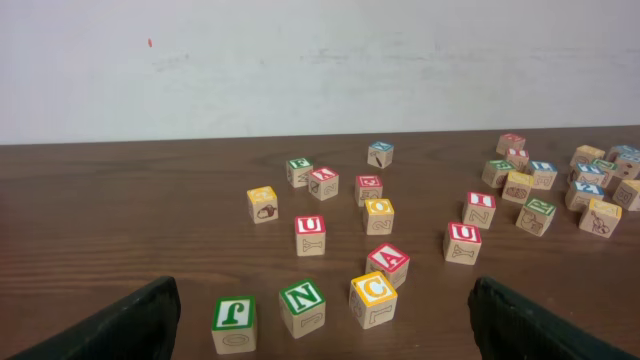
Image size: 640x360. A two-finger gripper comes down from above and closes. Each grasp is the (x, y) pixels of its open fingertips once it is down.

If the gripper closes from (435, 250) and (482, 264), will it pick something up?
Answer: Yes

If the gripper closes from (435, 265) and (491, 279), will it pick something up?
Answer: No

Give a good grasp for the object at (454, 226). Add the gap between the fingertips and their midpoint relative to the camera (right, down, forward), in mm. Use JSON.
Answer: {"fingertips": [[433, 245], [484, 253]], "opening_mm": 53, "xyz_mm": [146, 73, 346]}

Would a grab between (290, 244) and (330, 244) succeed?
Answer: Yes

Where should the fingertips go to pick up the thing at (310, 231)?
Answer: [[286, 243], [333, 241]]

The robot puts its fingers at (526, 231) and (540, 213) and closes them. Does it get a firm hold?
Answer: Yes

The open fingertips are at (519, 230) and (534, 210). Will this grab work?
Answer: Yes

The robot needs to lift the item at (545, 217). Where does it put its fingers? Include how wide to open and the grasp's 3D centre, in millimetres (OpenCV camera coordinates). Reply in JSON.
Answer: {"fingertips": [[512, 206], [554, 243]], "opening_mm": 72, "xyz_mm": [250, 51, 386]}

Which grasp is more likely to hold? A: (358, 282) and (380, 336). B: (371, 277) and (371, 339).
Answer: A

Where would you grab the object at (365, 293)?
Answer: [[344, 277], [403, 342]]

